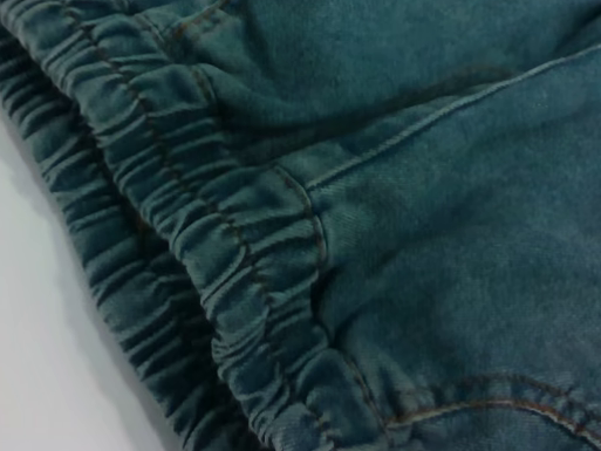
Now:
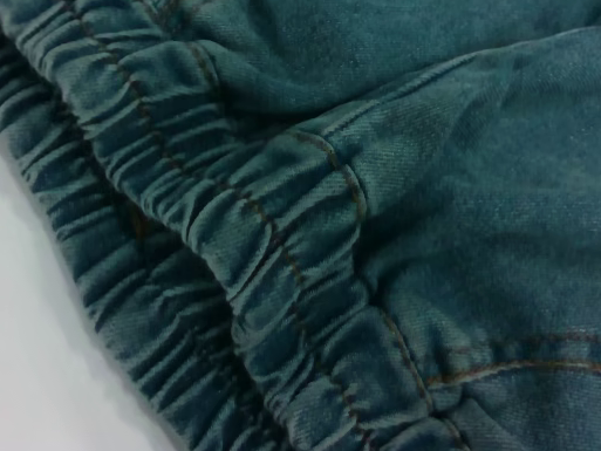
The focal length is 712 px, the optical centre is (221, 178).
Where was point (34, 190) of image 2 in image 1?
[52, 190]
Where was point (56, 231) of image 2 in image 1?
[69, 225]
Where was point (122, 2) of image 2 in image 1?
[132, 31]
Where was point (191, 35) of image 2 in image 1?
[192, 60]
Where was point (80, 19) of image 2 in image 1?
[96, 45]
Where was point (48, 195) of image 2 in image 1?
[64, 195]
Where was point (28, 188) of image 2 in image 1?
[47, 188]
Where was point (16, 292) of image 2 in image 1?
[38, 279]
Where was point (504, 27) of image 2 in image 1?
[476, 54]
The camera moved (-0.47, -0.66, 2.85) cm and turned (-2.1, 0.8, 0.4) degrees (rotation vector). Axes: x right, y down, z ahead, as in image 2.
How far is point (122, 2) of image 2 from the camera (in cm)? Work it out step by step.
Match in image 1: (132, 31)
Lens distortion: small
With the camera's turn undone = (132, 31) rotated by (2.1, -0.8, -0.4) degrees = (120, 4)
Parallax in x = 120 - 122 = -2 px, too small to triangulate
Depth by eye ~ 20.5 cm
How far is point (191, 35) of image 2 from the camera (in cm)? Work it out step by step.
Match in image 1: (192, 60)
Lens distortion: small
With the camera's turn undone = (192, 60) rotated by (2.1, -0.8, -0.4) degrees = (181, 33)
Parallax in x = 181 - 191 = -10 px
Pixels from centre = 181 - 221 = -40 px
Depth = (focal length * move right - pixels from centre * move ahead) / parallax = (712 * (-0.47) - (-40) * 2.85) / (-10) = (-334.64 - (-114)) / (-10) = -220.64 / (-10) = 22.1 cm
